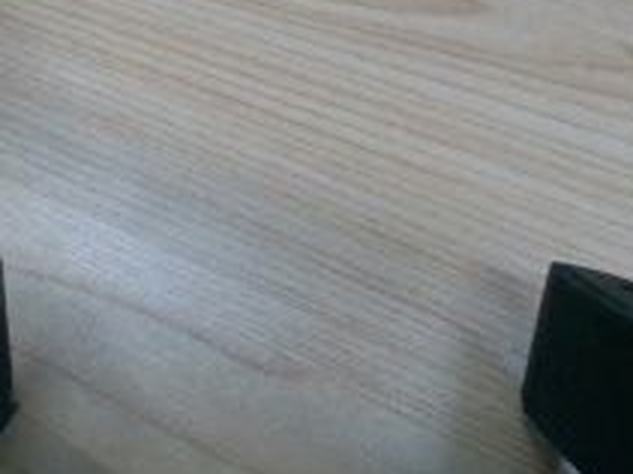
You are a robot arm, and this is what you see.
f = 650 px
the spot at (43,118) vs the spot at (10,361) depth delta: 0.032 m
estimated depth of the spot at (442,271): 0.115 m
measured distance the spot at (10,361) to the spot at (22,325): 0.011 m
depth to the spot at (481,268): 0.116 m
